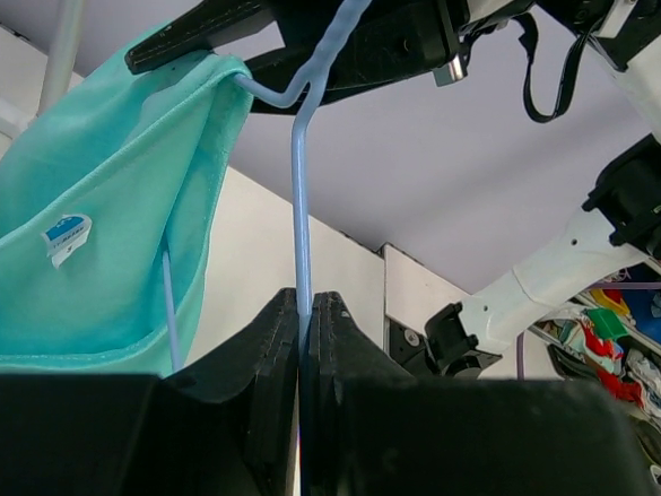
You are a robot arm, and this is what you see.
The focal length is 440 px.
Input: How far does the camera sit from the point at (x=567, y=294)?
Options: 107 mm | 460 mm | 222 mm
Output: 460 mm
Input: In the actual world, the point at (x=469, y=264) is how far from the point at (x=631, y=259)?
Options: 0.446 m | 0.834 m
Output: 0.446 m
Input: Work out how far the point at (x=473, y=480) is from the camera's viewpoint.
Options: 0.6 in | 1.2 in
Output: 1.2 in
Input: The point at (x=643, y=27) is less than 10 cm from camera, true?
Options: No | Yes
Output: No
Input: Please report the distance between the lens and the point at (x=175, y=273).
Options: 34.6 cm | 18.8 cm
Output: 18.8 cm
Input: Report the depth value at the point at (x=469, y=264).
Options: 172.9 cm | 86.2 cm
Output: 86.2 cm
